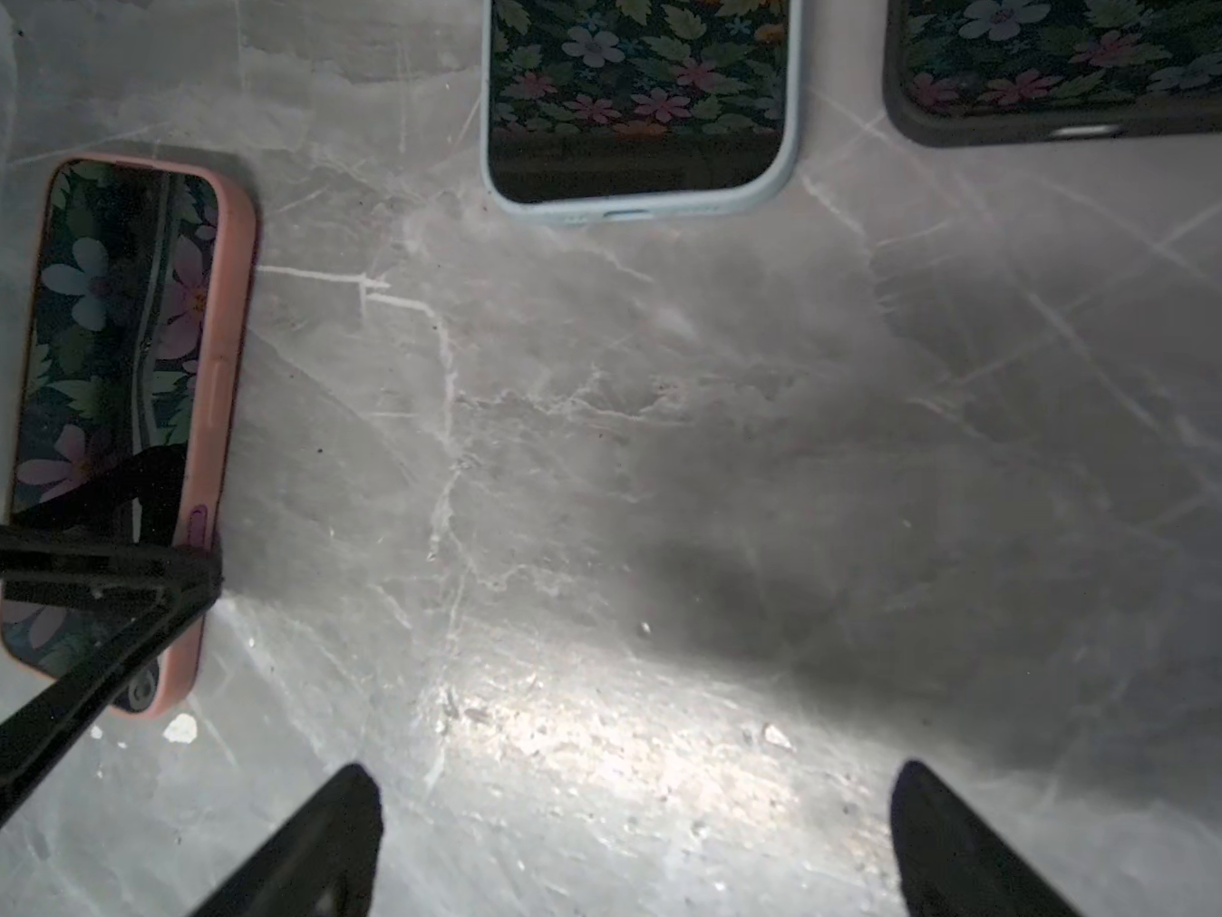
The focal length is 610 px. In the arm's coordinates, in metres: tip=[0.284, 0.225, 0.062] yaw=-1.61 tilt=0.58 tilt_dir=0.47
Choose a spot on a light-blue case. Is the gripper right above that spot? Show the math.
Light-blue case: at (639, 63)
Where the gripper would land: (686, 683)
Offset right in the picture ~ -0.006 m
Offset up in the picture ~ 0.131 m
Picture right, in the arm's axes = (cos(yaw), sin(yaw)) = (cos(-1.61), sin(-1.61)) = (-0.039, -0.999)
Picture up, in the arm's axes = (-sin(yaw), cos(yaw)) = (0.999, -0.039)
Move = offset right * picture right + offset up * picture up = -0.006 * (-0.039, -0.999) + 0.131 * (0.999, -0.039) = (0.131, 0.001) m
Target = tip + move = (0.284, 0.225) + (0.131, 0.001) = (0.415, 0.226) m
Distance to move = sqrt(0.131**2 + 0.001**2) = 0.131 m
Lined up (within 0.02 m)? 0.131 >= 0.02, so no
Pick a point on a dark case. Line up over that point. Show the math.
Dark case: at (1120, 13)
Where the gripper would land: (686, 683)
Offset right in the picture ~ 0.084 m
Offset up in the picture ~ 0.125 m
Picture right, in the arm's axes = (cos(yaw), sin(yaw)) = (cos(-1.61), sin(-1.61)) = (-0.039, -0.999)
Picture up, in the arm's axes = (-sin(yaw), cos(yaw)) = (0.999, -0.039)
Move = offset right * picture right + offset up * picture up = 0.084 * (-0.039, -0.999) + 0.125 * (0.999, -0.039) = (0.122, -0.089) m
Target = tip + move = (0.284, 0.225) + (0.122, -0.089) = (0.406, 0.136) m
Distance to move = sqrt(0.122**2 + (-0.089)**2) = 0.151 m
Already lined up (within 0.02 m)? 0.151 >= 0.02, so no
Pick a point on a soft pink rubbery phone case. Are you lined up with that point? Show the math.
Soft pink rubbery phone case: at (231, 326)
Where the gripper would land: (686, 683)
Offset right in the picture ~ -0.129 m
Offset up in the picture ~ 0.087 m
Picture right, in the arm's axes = (cos(yaw), sin(yaw)) = (cos(-1.61), sin(-1.61)) = (-0.039, -0.999)
Picture up, in the arm's axes = (-sin(yaw), cos(yaw)) = (0.999, -0.039)
Move = offset right * picture right + offset up * picture up = -0.129 * (-0.039, -0.999) + 0.087 * (0.999, -0.039) = (0.092, 0.125) m
Target = tip + move = (0.284, 0.225) + (0.092, 0.125) = (0.376, 0.350) m
Distance to move = sqrt(0.092**2 + 0.125**2) = 0.155 m
Lined up (within 0.02 m)? 0.155 >= 0.02, so no
